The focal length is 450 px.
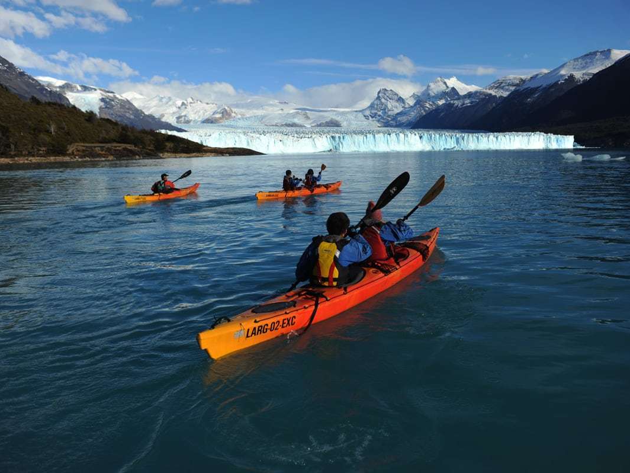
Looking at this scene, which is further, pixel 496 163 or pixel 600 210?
pixel 496 163

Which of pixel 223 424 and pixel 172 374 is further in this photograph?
pixel 172 374

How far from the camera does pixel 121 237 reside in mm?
11660

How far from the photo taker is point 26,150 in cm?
5636

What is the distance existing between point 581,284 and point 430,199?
3.51m

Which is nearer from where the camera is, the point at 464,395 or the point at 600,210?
the point at 464,395

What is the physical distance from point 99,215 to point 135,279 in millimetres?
8574

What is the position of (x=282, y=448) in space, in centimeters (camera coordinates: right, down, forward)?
(-25, 167, 357)

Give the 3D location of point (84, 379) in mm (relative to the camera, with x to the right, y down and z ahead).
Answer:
(-2320, 1438, 4556)

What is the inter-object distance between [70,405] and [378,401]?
9.27 feet

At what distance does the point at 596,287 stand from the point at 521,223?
557 centimetres

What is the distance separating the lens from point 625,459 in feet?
11.1

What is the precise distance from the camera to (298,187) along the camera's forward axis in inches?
771

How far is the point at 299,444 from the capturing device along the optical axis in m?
3.61

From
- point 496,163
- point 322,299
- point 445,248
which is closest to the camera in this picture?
point 322,299

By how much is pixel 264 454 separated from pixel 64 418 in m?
1.85

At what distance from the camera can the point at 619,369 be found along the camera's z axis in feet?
15.2

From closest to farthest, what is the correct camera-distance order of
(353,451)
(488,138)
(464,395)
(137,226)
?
(353,451)
(464,395)
(137,226)
(488,138)

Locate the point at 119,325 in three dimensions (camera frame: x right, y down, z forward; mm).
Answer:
(-2543, 1150, 5885)

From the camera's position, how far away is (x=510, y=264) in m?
8.40

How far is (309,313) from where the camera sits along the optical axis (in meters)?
5.59

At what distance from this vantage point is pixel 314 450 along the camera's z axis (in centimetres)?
354

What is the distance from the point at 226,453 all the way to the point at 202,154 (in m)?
72.1
